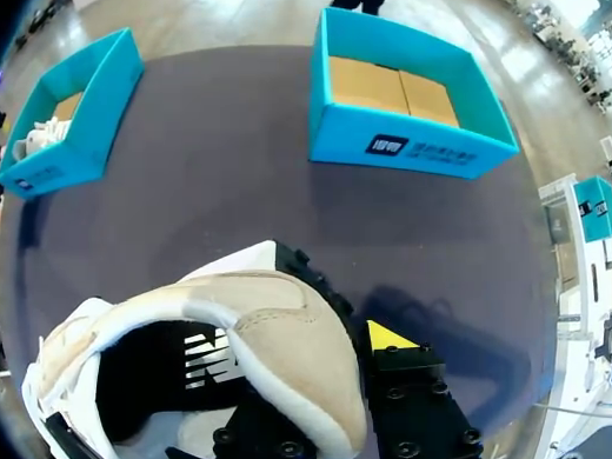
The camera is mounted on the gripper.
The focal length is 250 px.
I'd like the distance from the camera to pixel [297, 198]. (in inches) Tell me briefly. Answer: About 15.2 in.
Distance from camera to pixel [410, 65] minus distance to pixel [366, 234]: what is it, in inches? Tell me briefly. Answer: Pixel [410, 65] is 3.3 in farther back.
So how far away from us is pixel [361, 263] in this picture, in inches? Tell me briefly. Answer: About 14.7 in.
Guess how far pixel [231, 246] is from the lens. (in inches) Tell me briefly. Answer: Maybe 14.0 in.
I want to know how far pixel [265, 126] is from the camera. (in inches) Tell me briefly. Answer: I'd estimate 16.2 in.
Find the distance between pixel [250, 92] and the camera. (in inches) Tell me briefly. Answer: Looks like 16.8 in.
